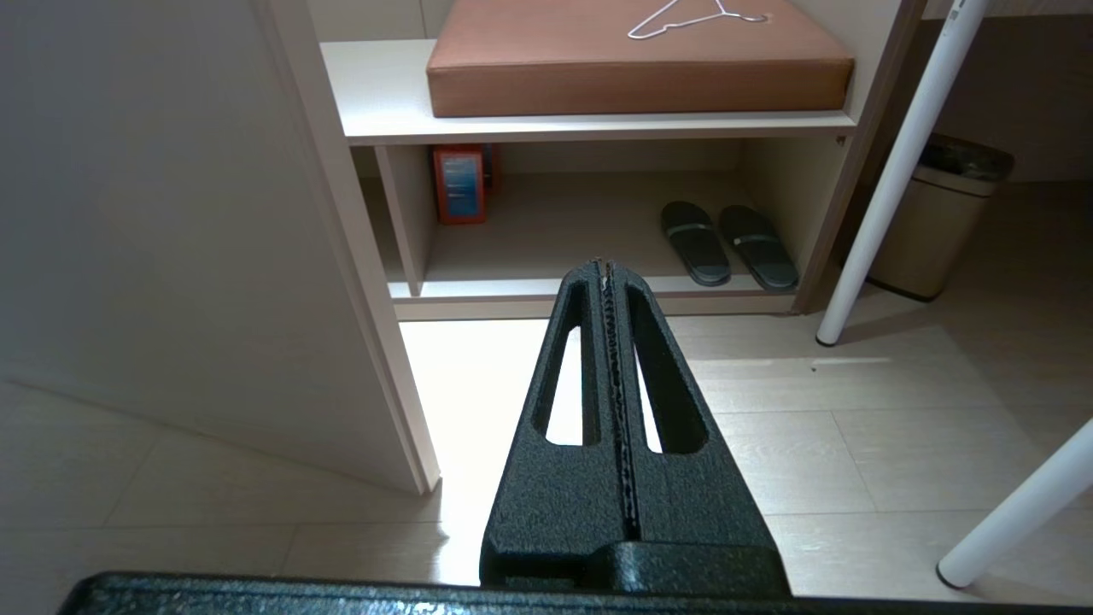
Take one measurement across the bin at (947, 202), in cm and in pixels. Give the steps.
Real span ≈ 31.4 cm
Edge pixels: (906, 295), (974, 144)
Span in the image = sqrt((974 - 906)^2 + (295 - 144)^2) = 166 px
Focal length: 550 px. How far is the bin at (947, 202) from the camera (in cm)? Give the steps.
Distance = focal length * real span / span in the image = 550 * 31.4 / 166 = 104.0 cm
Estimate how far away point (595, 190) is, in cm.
138.7
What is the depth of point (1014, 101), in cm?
131.6
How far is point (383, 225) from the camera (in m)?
1.31
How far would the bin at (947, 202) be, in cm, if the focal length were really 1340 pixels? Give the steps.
Distance = focal length * real span / span in the image = 1340 * 31.4 / 166 = 253.5 cm
